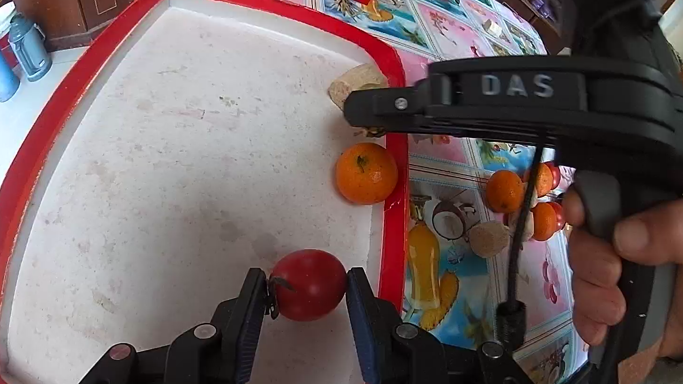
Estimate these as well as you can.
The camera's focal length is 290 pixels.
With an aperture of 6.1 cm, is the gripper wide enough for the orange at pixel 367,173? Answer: yes
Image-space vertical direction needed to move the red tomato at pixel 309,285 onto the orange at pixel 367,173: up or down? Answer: up
